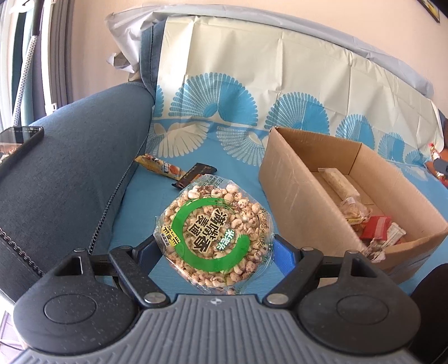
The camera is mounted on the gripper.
Assuming x increases rightward, does the cardboard box located at (302, 201) have a smaller x-coordinate than the image's centre pixel? No.
Suppose a pointer is wrongly resting on the round puffed-grain snack pack instead of the red packet located at (377, 226). To fix it, should it slide right or left in the picture? Right.
With the photo rotated by one half turn, is the round puffed-grain snack pack to the right or left of the red packet located at (377, 226)? Right.
Does `assert z(the round puffed-grain snack pack) <= z(the red packet located at (377, 226))` pass, with z the distance along the camera's optical axis? Yes.
Leaving out the nearer of the round puffed-grain snack pack and the red packet located at (377, 226) to the camera, is the round puffed-grain snack pack the one left? No.
